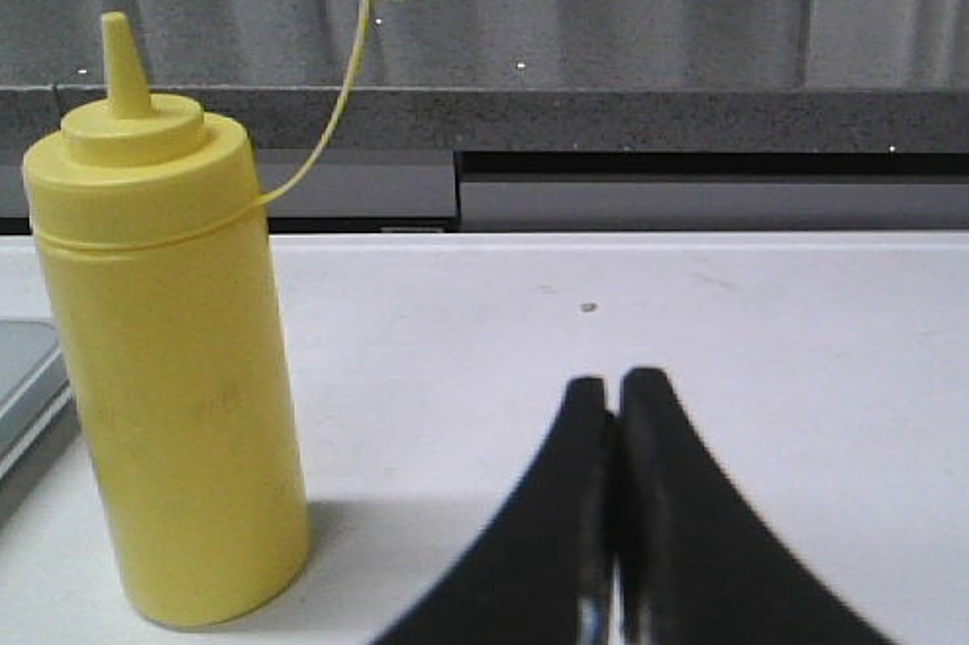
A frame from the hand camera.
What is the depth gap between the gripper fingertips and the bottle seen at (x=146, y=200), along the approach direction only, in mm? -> 149 millimeters
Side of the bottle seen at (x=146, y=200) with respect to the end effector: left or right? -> left
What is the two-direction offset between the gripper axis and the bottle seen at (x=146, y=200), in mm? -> 132 millimeters to the left and 27 millimeters down
